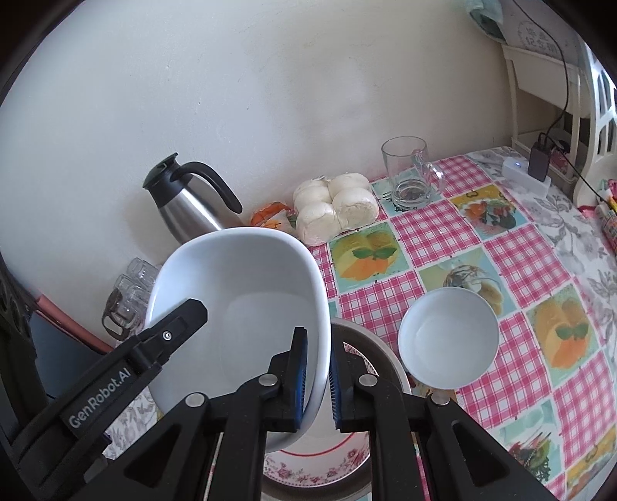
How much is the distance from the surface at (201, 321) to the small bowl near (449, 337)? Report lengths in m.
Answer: 0.251 m.
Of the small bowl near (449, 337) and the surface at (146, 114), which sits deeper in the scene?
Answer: The surface at (146, 114).
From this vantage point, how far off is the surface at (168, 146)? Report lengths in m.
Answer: 0.404 m.
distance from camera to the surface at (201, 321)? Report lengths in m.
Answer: 0.133 m.
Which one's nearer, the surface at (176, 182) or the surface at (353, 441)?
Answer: The surface at (353, 441).
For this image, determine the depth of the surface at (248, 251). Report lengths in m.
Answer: 0.132 m.
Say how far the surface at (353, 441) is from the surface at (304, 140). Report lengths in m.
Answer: 0.525 m.
